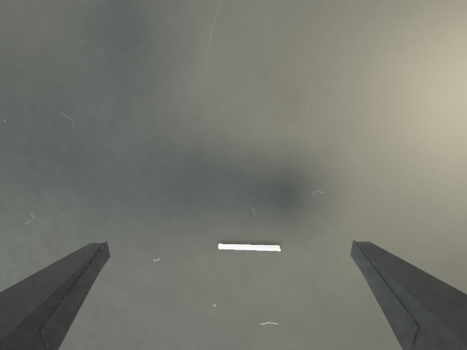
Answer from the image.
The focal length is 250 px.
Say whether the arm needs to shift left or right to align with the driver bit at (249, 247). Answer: right
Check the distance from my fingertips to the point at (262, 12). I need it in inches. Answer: 3.9in
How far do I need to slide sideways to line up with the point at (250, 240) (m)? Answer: right 0.012m
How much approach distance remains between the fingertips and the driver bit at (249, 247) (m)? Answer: 0.052m
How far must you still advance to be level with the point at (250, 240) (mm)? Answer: 55mm
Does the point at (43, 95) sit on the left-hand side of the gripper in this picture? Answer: yes
